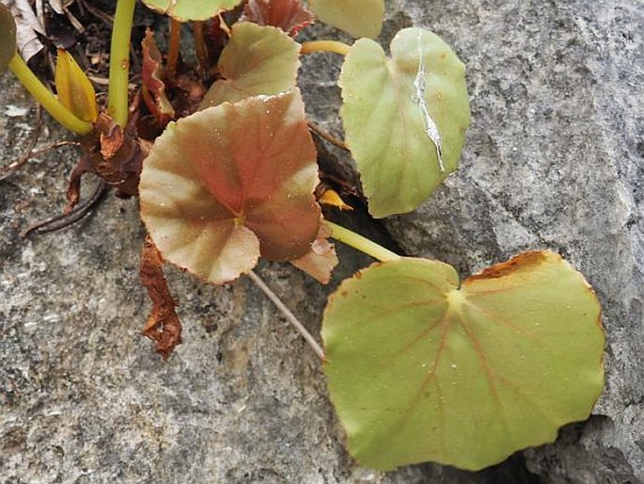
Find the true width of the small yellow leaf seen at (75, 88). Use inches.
About 0.3 in
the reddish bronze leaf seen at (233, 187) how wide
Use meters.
About 0.045 m
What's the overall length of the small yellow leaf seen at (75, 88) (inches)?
About 0.8 in
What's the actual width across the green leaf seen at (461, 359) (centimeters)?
About 6.4 cm
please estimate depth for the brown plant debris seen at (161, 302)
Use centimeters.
About 30.3 cm
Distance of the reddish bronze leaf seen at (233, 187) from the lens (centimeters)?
About 28.5 cm
